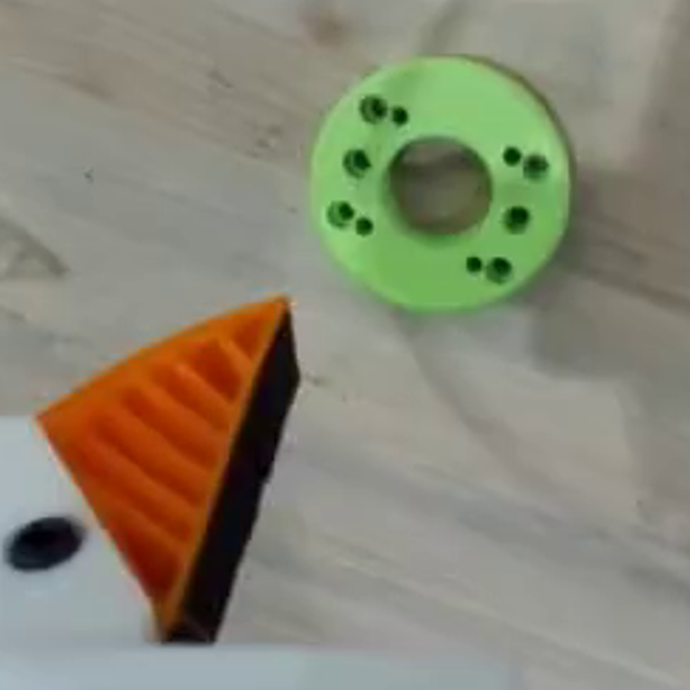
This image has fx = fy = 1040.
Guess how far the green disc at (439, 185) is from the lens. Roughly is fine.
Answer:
That's 36 cm.
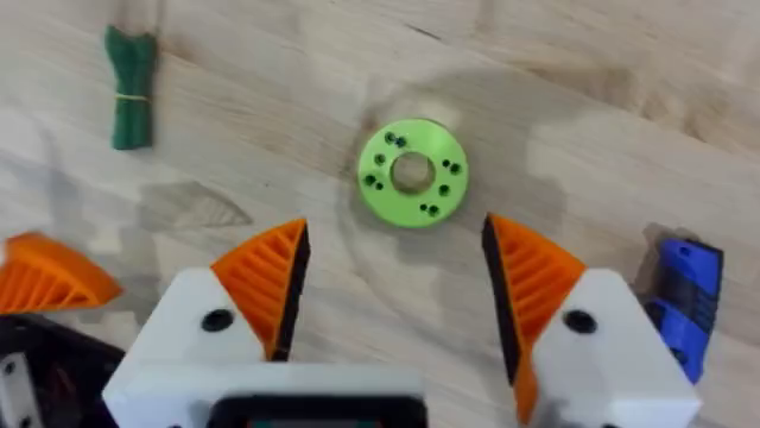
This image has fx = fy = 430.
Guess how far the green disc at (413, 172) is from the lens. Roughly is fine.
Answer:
That's 37 cm.
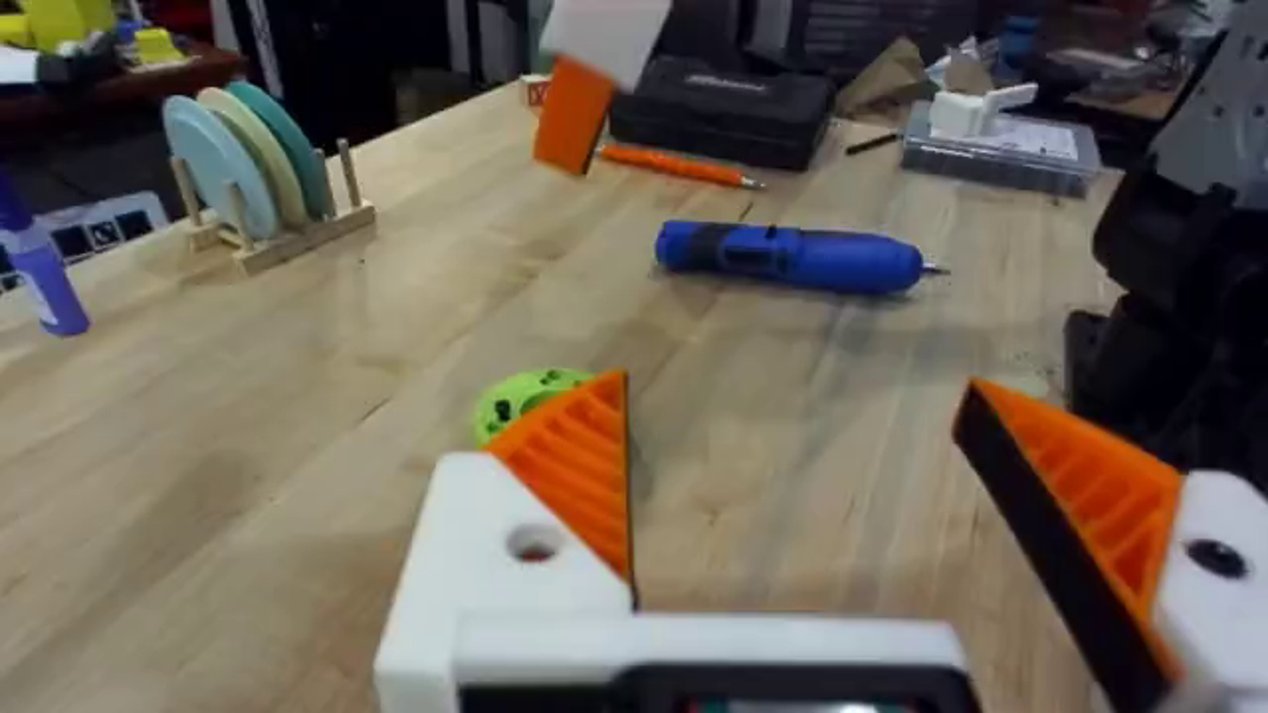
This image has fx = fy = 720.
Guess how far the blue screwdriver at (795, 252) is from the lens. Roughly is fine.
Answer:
That's 55 cm.
